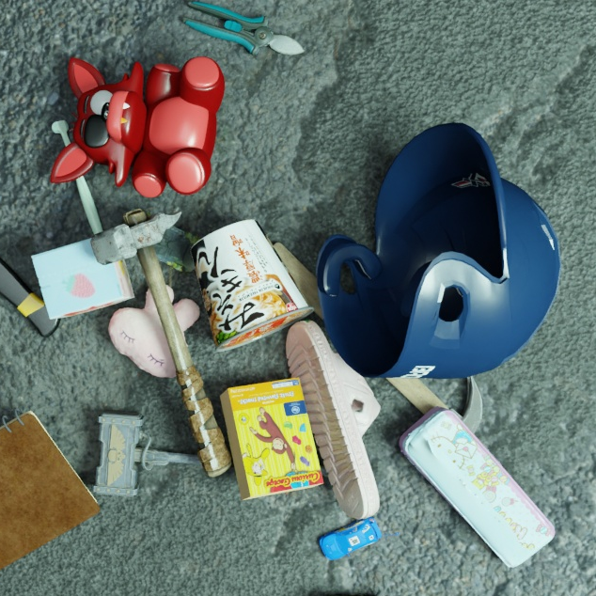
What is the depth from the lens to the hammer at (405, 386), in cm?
103.7
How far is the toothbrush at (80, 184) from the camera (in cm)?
105.8
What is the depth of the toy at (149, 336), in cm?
104.3
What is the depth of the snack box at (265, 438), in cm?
100.9
